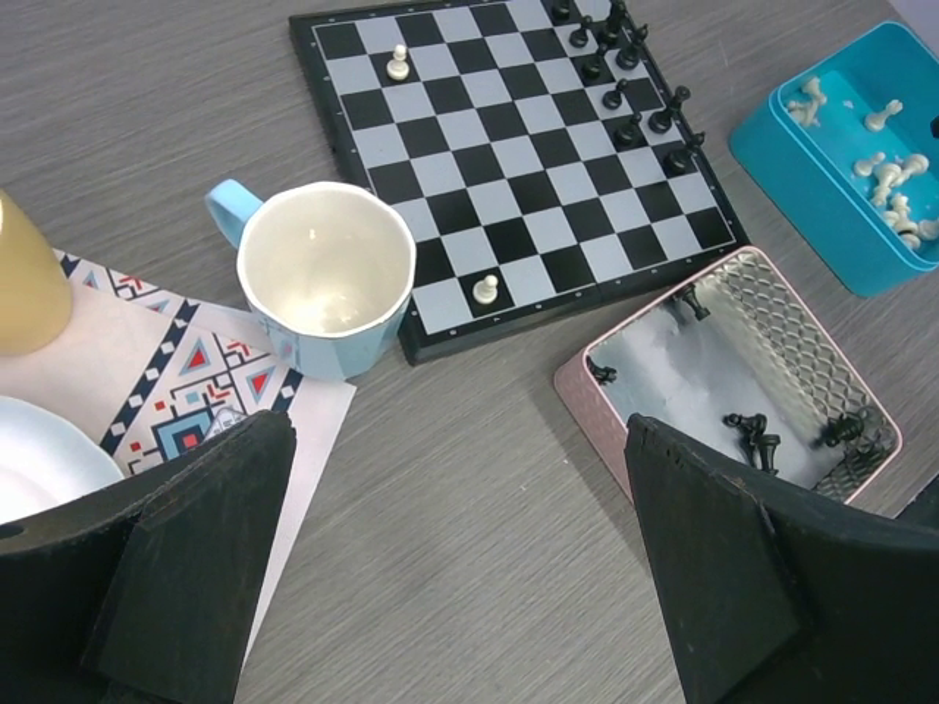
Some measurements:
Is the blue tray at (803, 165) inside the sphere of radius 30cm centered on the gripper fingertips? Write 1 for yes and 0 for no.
0
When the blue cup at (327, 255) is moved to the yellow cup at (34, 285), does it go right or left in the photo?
Left.
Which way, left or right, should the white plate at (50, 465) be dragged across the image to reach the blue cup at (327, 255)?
Right.
